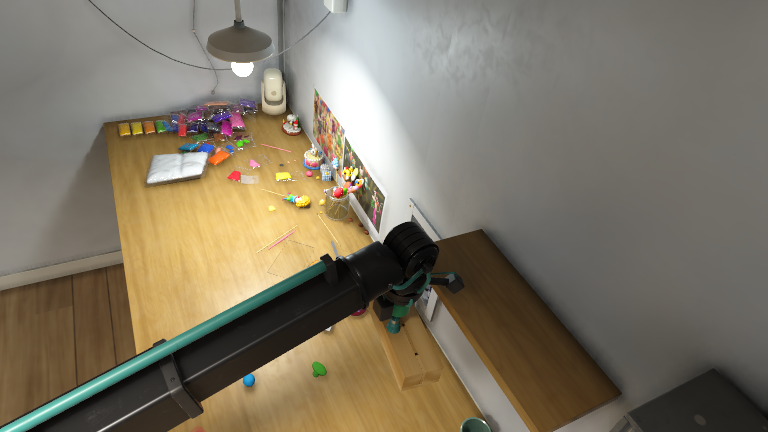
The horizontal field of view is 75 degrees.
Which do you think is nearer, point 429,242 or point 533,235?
point 429,242

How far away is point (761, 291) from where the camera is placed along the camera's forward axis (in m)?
0.569

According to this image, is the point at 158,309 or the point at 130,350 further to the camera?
the point at 130,350

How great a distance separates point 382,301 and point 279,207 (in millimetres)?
961

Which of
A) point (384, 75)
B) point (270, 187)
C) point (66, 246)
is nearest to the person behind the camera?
point (384, 75)

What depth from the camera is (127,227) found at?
1528 millimetres

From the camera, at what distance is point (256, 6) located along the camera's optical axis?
1.892 m

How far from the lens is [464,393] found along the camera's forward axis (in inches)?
48.97

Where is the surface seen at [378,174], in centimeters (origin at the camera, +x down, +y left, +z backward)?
(-12.2, 1.6, -146.6)

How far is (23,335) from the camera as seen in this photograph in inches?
80.18

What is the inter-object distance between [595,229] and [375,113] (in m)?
0.780

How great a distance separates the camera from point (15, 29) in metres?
1.608

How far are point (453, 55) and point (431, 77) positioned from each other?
9.9 cm

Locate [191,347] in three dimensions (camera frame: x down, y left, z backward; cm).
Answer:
(16.3, 23.8, -61.9)

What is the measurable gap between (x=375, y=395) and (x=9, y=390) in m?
1.538

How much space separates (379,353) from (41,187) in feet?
5.171

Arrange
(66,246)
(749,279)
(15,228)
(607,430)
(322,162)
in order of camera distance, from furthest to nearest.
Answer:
(66,246) > (15,228) > (322,162) > (607,430) > (749,279)

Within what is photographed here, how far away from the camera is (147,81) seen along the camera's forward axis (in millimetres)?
1894

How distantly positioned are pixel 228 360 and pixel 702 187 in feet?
2.007

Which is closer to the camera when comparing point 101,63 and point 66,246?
point 101,63

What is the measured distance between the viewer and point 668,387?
0.710 metres

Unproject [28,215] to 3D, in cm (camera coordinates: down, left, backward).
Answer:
(-0.2, 144.3, -202.9)

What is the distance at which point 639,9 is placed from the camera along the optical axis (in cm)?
62.9
